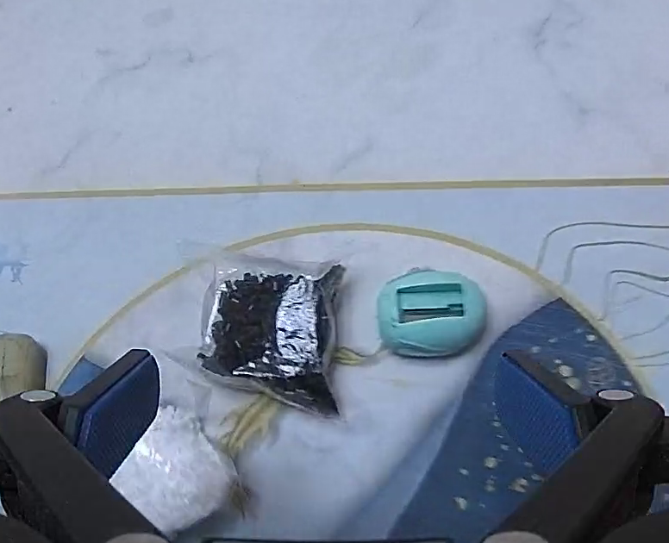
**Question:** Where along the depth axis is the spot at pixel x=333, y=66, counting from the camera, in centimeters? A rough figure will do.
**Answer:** The depth is 31 cm.

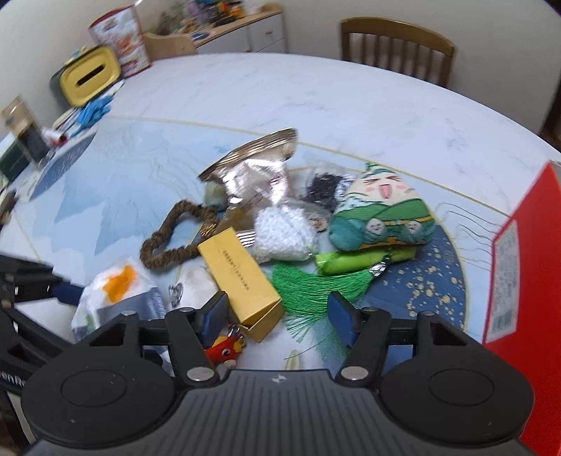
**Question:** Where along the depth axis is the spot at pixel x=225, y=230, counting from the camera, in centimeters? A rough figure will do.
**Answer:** The depth is 19 cm.

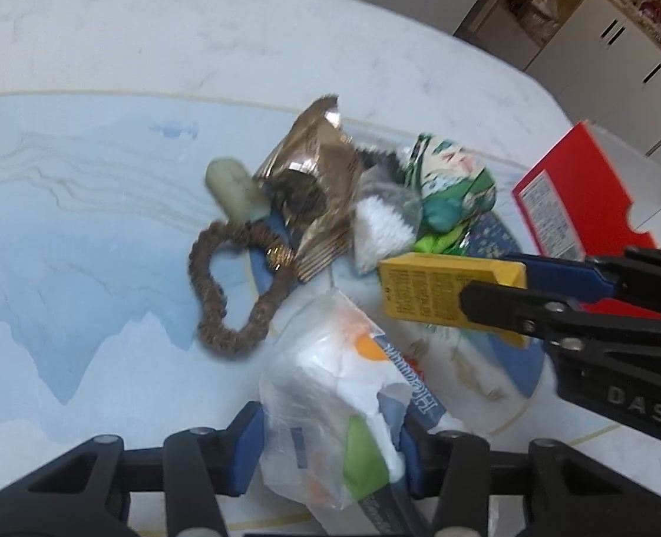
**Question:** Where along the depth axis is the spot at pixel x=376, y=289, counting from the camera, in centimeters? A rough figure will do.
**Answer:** The depth is 27 cm.

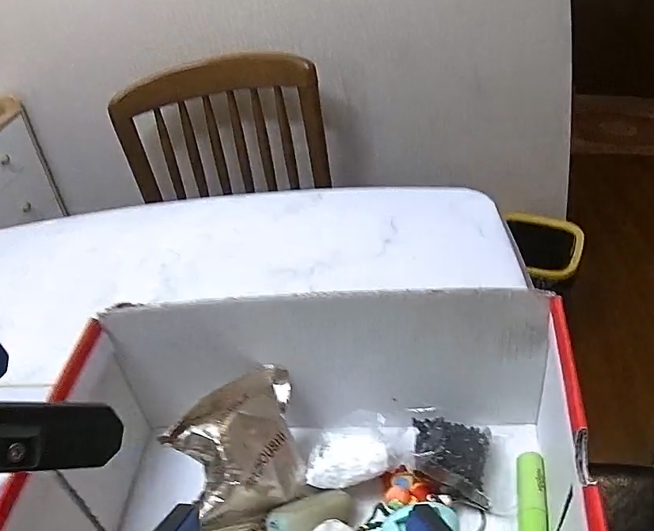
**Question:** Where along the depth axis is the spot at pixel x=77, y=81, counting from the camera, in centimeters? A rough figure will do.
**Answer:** The depth is 127 cm.

